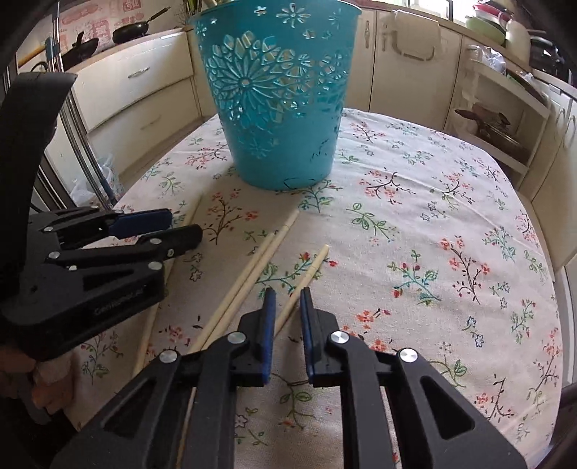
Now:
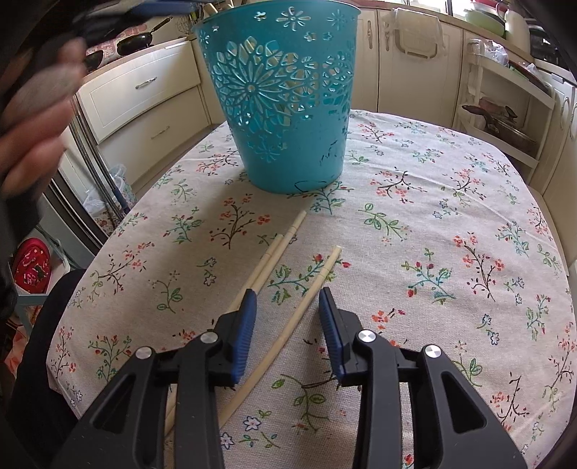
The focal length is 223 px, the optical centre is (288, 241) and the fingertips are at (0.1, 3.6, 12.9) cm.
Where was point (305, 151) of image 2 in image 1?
[296, 148]
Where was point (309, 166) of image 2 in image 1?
[299, 164]
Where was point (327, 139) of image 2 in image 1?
[319, 137]
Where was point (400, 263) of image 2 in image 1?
[387, 263]
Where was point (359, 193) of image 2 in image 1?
[348, 192]
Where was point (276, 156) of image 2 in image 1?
[267, 152]
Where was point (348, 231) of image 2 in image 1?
[336, 229]
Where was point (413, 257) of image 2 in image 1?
[400, 258]
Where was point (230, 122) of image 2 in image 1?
[221, 116]
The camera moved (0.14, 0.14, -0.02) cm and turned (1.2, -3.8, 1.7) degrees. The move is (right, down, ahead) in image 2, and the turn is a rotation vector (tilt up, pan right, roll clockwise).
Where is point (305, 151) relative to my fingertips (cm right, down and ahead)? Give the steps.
Same point in image 1: (296, 148)
Lens distortion: small
Without the rotation = (296, 148) rotated by (-1.2, 3.8, -1.7) degrees = (308, 153)
Shift in x = 308 - 305 = 3 px, too small to triangulate
Estimated depth ≈ 15.8 cm
Right of the camera ≈ 1.3 cm
Down from the camera ≈ -6.8 cm
Offset = (right, down, depth) - fingertips = (1.3, -6.8, 15.8) - (0.1, 3.6, 12.9) = (1.2, -10.4, 2.9) cm
Between the fingers? no
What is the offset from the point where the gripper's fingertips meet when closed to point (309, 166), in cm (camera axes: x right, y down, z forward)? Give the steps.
Same point in image 1: (299, 164)
Lens distortion: small
Without the rotation = (299, 164) rotated by (-1.2, 3.8, -1.7) degrees = (312, 168)
Shift in x = 312 - 309 = 3 px, too small to triangulate
Estimated depth ≈ 17.1 cm
Right of the camera ≈ 1.7 cm
Down from the camera ≈ -6.0 cm
Offset = (right, down, depth) - fingertips = (1.7, -6.0, 17.1) - (0.1, 3.6, 12.9) = (1.6, -9.6, 4.2) cm
Between the fingers? no
